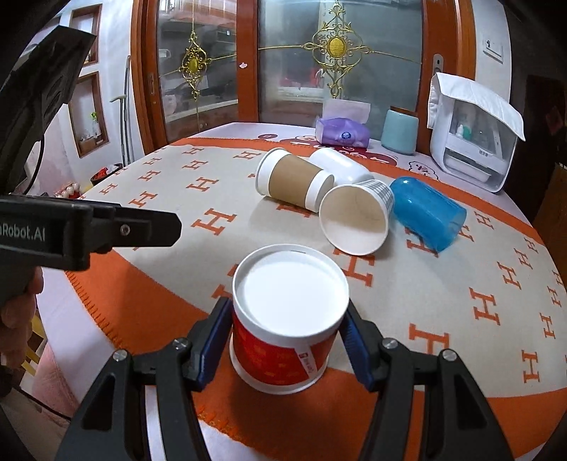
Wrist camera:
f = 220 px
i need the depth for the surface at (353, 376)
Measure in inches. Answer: 5.1 in
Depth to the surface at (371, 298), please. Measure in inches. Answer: 7.1 in
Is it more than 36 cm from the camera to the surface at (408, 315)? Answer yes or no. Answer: No
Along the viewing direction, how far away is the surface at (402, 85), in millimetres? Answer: 506 mm
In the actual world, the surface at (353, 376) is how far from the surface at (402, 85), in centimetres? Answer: 81.5 cm
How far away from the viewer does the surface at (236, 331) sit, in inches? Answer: 4.0 in
